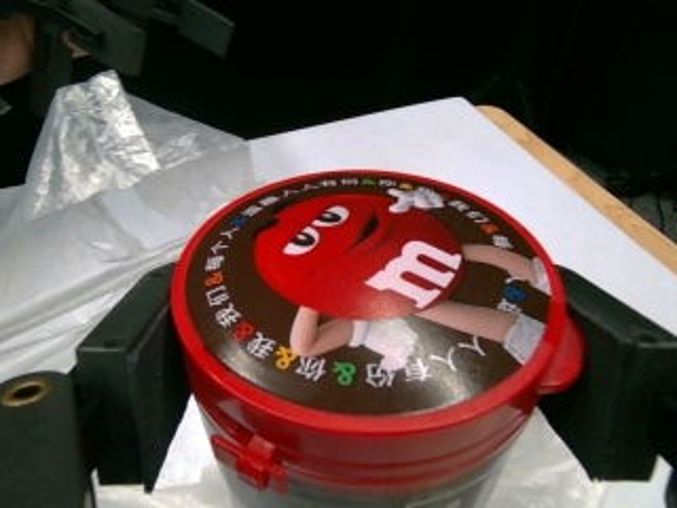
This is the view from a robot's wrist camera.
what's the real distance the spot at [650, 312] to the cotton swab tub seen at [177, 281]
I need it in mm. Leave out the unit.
No cotton swab tub in this image
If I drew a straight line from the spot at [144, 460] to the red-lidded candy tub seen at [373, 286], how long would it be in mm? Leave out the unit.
41
